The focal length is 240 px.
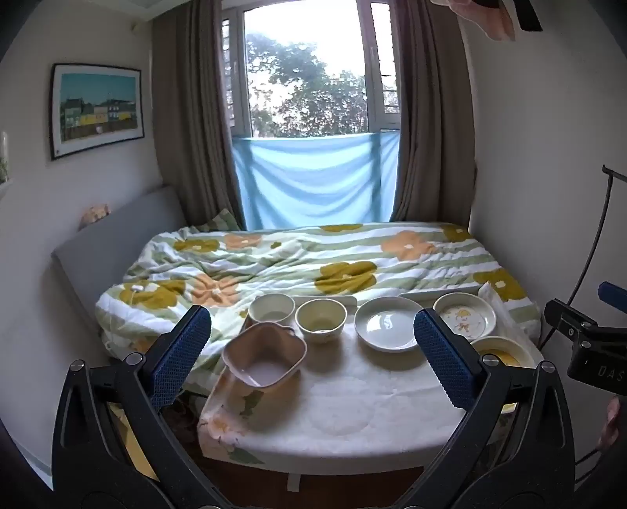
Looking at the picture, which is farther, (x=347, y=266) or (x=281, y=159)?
(x=281, y=159)

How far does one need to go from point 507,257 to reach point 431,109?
1159 millimetres

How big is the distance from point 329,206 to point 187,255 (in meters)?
1.07

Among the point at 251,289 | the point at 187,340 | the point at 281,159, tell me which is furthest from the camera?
the point at 281,159

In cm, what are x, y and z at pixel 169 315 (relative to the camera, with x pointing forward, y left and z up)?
(80.4, 57.2, -29.7)

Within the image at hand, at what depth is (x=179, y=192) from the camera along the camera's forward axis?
5.457ft

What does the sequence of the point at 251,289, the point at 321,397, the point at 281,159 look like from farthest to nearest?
the point at 281,159, the point at 251,289, the point at 321,397

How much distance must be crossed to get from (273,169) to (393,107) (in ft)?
3.53

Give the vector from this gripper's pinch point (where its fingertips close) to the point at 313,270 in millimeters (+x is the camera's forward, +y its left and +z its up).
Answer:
(1043, -3, -107)

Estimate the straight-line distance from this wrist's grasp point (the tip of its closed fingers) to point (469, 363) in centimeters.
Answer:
8.8

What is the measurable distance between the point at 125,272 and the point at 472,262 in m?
1.80

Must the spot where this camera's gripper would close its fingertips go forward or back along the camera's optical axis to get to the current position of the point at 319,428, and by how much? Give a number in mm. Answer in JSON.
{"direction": "forward", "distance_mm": 210}

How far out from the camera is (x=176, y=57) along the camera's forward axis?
1249mm

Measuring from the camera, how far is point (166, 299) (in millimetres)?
856

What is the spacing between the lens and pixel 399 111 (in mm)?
1542

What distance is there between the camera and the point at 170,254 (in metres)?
1.08

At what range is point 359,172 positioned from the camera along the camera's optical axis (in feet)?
5.67

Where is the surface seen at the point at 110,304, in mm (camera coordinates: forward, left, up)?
(679, 799, -249)

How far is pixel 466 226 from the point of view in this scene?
163.9cm

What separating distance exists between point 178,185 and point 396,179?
5.456ft

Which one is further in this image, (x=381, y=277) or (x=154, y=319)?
(x=381, y=277)

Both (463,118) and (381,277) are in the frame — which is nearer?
(381,277)

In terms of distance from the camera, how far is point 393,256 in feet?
4.09

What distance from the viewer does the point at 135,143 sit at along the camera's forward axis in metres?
1.25

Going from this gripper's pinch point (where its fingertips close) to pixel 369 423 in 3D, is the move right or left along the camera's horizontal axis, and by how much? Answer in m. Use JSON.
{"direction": "right", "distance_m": 0.102}

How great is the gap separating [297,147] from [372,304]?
137.9 cm

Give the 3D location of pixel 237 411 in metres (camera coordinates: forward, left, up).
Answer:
(0.373, 0.149, -0.336)
